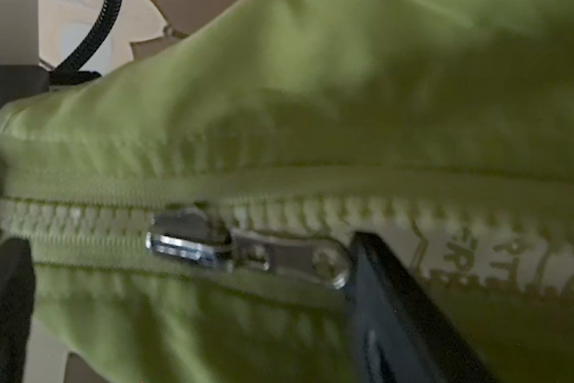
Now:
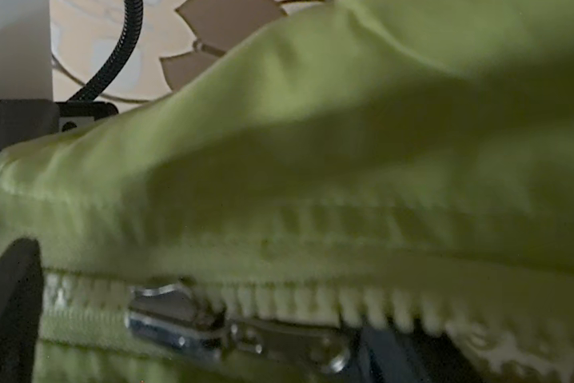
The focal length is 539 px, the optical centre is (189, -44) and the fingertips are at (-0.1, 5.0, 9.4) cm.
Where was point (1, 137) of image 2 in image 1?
out of view
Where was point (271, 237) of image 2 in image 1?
[281, 163]
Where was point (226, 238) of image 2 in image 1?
[239, 166]
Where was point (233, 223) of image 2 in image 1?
[246, 152]
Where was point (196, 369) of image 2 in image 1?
[211, 283]
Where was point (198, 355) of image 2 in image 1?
[214, 267]
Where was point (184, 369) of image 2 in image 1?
[200, 284]
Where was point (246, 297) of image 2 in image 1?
[258, 213]
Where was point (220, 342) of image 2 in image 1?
[232, 255]
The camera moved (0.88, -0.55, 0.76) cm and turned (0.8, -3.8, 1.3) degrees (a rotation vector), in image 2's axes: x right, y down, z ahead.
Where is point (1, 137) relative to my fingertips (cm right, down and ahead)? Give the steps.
Same point in image 1: out of view, so can't triangulate
Depth: about 17.0 cm
Right of the camera: about -6.0 cm
Down from the camera: about 5.4 cm
From the fingertips = (right, down, depth) - fingertips = (-6.0, 5.4, 17.0) - (-0.1, 5.0, 9.4) = (-5.9, 0.4, 7.6) cm
Between the fingers? no
